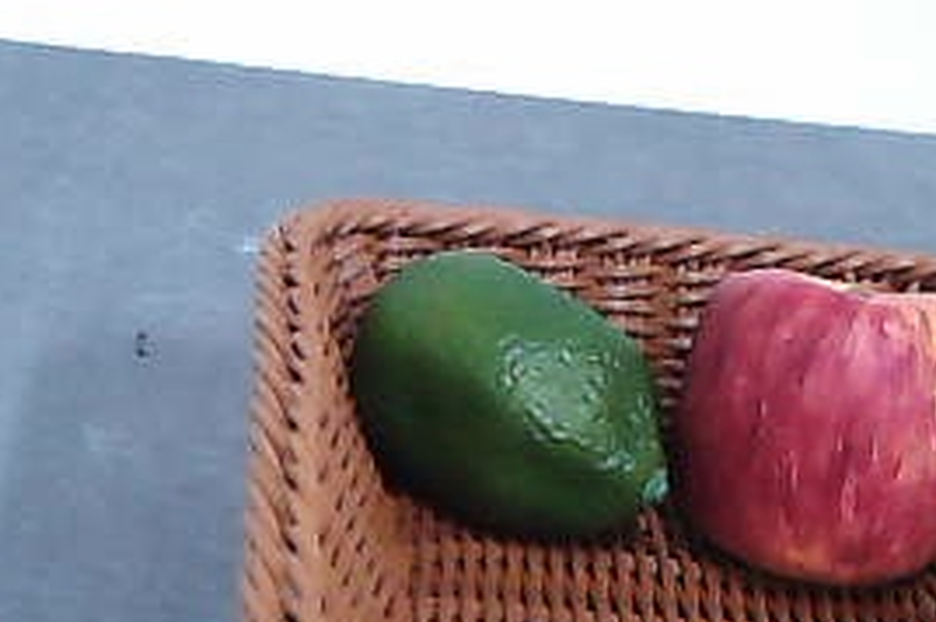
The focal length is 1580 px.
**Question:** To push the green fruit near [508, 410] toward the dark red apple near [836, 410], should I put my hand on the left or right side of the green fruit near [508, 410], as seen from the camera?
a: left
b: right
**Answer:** a

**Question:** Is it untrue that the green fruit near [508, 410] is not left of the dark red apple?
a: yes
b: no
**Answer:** a

